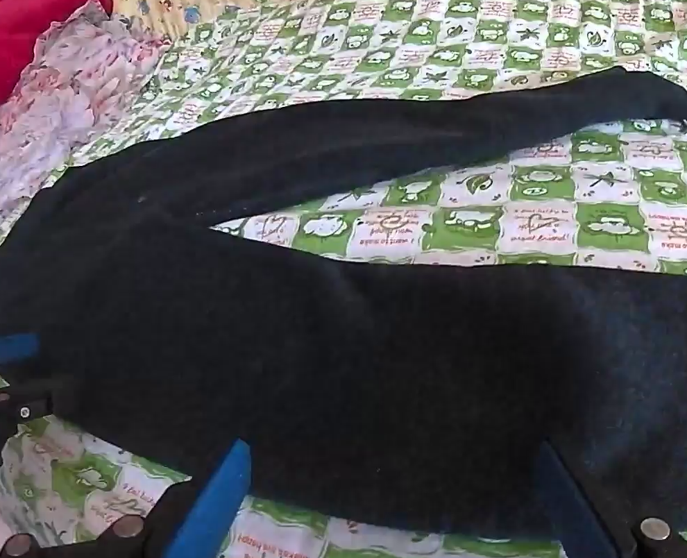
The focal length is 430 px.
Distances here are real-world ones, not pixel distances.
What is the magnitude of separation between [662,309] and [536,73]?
381 mm

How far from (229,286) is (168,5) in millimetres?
715

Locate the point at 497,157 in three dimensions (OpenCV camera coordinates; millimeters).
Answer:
(110, -91, 288)

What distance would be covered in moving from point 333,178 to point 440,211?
0.278ft

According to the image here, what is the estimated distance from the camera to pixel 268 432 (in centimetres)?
16.1

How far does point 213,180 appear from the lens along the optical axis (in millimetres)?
317

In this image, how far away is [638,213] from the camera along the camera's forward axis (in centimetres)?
22.0

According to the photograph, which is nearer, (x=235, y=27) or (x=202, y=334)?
(x=202, y=334)

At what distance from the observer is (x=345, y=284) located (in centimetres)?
19.8

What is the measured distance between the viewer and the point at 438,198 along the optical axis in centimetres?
27.1

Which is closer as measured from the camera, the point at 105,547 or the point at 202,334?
the point at 105,547

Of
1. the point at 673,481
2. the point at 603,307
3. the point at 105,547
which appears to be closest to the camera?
the point at 105,547

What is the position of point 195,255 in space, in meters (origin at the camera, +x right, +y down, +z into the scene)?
(-0.088, -0.015, 0.242)

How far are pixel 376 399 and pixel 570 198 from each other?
187 millimetres

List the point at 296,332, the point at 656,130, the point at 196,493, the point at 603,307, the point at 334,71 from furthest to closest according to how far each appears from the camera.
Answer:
the point at 334,71 → the point at 656,130 → the point at 296,332 → the point at 603,307 → the point at 196,493

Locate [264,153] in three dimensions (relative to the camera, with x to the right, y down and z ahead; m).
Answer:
(-0.065, -0.102, 0.330)

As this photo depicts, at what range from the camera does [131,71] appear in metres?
0.61

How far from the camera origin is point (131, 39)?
2.018ft

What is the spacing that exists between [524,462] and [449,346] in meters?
0.06

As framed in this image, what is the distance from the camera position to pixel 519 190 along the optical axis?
0.26m

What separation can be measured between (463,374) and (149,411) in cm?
14.6

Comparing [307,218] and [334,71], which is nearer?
[307,218]

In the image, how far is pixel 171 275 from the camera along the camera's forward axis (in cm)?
23.6
